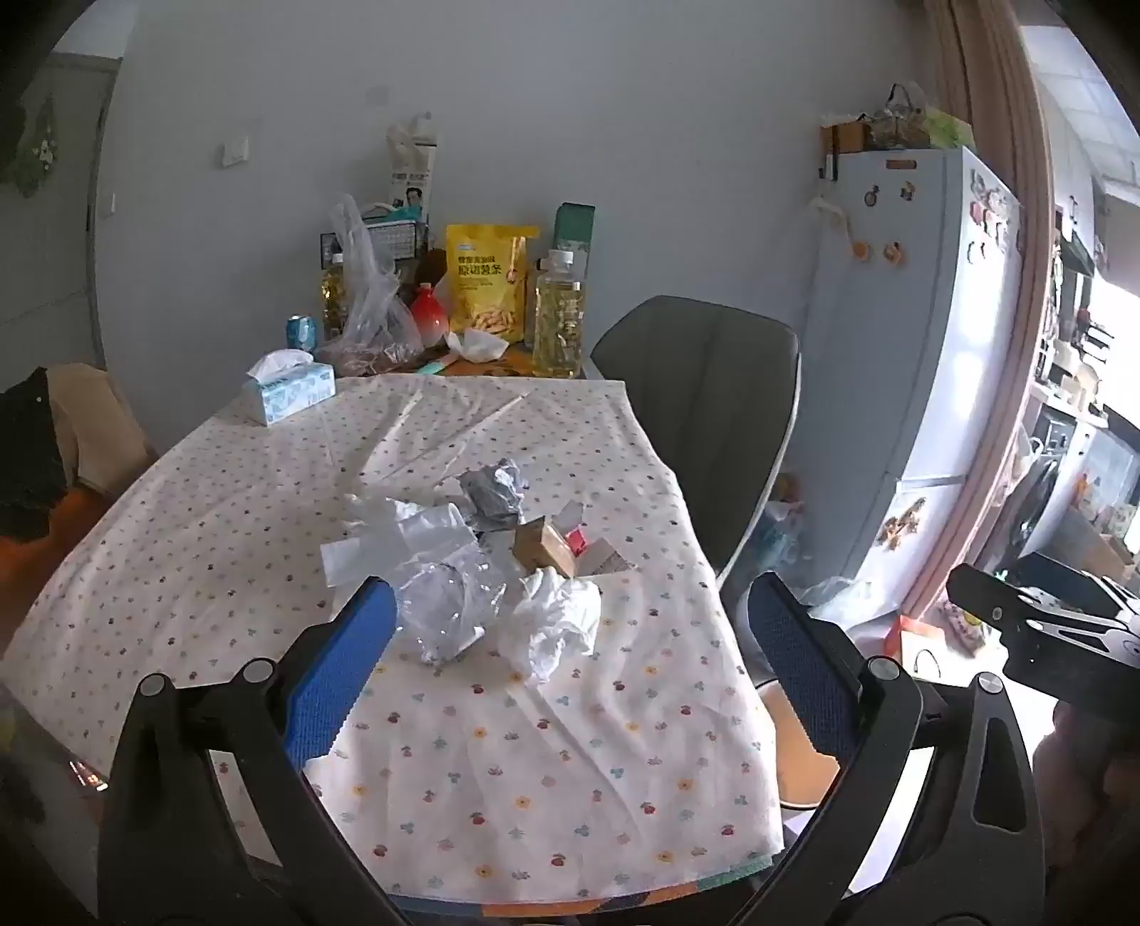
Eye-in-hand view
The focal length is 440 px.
hey which is further back, the tissue box at 306,384 or the small brown box at 540,545
tissue box
Could you tell me whether the small brown box at 540,545 would fit into a gap 6 cm wide?
Yes
Camera-to-white tissue wad at 556,618 range? (Unit: centimeters)
26.2
What's your best estimate of how long the small brown box at 540,545 is? (Unit: centimeters)
5.0
